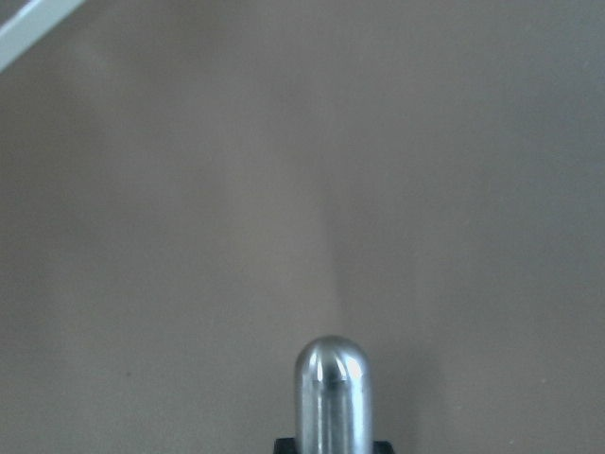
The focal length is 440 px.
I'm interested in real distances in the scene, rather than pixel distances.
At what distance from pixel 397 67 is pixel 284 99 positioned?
0.04m

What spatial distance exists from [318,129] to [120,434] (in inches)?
5.58

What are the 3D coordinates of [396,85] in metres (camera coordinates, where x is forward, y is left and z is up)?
(0.154, -0.033, 0.050)

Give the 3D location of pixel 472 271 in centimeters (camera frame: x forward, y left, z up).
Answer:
(15.7, -6.0, -1.5)

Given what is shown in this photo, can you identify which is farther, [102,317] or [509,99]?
[102,317]

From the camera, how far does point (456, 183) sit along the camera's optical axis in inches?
6.09

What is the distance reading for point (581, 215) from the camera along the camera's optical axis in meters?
0.15

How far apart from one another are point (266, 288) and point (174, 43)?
9.6 centimetres

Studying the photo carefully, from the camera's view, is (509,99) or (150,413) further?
(150,413)

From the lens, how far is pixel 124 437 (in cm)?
17.4

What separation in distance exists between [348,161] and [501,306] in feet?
0.25

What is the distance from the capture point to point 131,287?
16.9cm

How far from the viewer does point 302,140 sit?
15.8 centimetres

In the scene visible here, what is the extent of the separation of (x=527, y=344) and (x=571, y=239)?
0.04m

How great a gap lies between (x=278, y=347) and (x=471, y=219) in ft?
0.28

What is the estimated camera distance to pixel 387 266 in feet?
0.52

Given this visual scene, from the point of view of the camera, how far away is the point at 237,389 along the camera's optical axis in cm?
16.8

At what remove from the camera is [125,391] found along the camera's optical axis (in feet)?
0.57

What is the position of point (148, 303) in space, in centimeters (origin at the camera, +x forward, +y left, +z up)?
(16.9, 5.9, -2.8)

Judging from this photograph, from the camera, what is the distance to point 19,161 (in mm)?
169
